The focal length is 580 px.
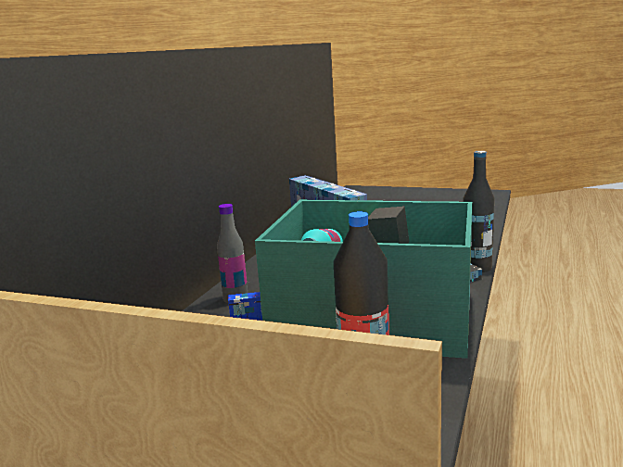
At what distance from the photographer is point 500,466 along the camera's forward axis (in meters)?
1.955

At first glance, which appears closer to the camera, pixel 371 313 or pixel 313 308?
pixel 371 313

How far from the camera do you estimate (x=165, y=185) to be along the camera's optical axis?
52.62 inches

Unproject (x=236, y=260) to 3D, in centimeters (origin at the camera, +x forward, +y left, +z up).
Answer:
(134.8, 17.1, -6.3)

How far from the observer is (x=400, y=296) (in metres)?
1.068

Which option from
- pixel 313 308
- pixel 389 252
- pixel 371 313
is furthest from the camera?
pixel 313 308

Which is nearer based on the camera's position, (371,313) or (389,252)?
(371,313)

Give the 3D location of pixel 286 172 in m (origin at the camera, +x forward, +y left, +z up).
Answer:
(1.966, 0.082, 0.205)

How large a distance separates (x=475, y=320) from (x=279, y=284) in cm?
42.4

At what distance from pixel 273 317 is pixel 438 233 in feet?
1.410

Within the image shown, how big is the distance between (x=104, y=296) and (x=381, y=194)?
1.321m

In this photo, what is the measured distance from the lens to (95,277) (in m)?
1.145

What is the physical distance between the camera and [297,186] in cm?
168.5

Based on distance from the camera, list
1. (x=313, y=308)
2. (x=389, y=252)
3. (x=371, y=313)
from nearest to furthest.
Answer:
(x=371, y=313)
(x=389, y=252)
(x=313, y=308)

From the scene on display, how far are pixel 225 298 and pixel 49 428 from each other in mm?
612

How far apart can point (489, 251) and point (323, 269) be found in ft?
1.806

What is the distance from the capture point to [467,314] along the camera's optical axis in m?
1.045

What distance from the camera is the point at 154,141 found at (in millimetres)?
1290

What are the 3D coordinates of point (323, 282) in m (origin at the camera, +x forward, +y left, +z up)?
(1.102, -0.022, -0.092)

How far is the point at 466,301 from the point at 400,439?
1.592 ft

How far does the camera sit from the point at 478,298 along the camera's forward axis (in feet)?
4.301

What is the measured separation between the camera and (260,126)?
176.6cm
